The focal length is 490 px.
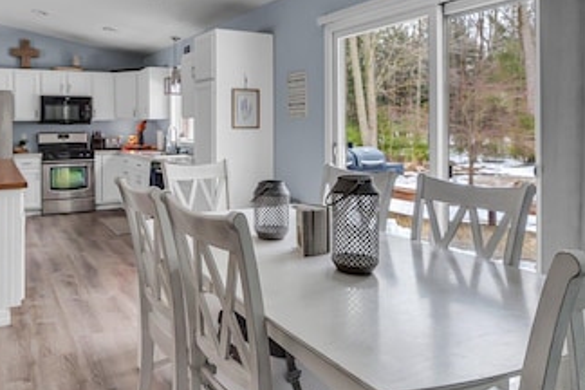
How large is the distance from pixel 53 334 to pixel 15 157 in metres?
4.31

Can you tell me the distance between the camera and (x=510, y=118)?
2.75 metres

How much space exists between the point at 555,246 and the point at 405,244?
2.71 feet

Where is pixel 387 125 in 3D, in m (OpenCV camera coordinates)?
(0.62, -0.49, 3.47)

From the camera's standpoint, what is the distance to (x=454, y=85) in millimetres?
3012

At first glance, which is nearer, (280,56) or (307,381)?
(307,381)

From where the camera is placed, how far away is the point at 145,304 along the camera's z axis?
2.10 metres

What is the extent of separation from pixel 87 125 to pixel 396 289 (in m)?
6.64

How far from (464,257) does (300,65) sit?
2.50 m

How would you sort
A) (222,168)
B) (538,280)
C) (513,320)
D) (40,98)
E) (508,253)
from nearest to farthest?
(513,320), (538,280), (508,253), (222,168), (40,98)

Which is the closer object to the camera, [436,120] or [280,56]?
[436,120]

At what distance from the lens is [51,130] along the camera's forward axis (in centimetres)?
674

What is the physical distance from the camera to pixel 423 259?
1.85 metres

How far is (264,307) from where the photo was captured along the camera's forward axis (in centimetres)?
129

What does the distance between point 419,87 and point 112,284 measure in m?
2.64

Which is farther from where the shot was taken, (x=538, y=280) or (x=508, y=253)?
(x=508, y=253)

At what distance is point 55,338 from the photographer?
2753 mm

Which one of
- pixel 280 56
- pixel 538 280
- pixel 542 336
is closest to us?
pixel 542 336

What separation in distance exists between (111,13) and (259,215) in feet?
13.9

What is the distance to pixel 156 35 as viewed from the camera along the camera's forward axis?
5.90 meters

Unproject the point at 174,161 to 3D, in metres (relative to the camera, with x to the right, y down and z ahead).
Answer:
(-1.37, -0.39, 5.41)

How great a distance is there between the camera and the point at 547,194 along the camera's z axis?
2475mm

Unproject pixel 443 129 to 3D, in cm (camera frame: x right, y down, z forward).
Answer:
(86, -41, 306)
